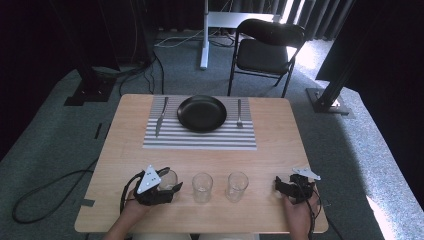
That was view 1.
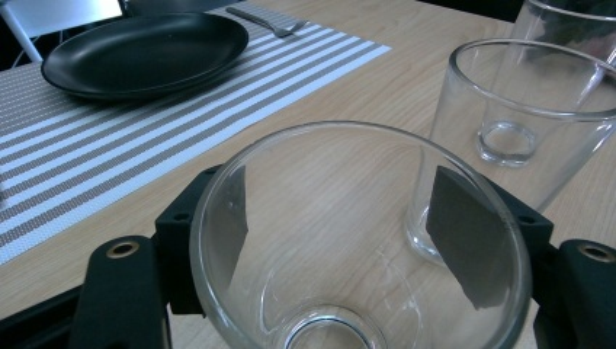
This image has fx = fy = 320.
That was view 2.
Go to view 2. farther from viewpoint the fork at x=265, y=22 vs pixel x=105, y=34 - the fork at x=265, y=22
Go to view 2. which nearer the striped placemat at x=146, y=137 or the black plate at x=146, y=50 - the striped placemat
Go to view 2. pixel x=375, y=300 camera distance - 14.9 centimeters
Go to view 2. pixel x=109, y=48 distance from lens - 37.4 centimeters
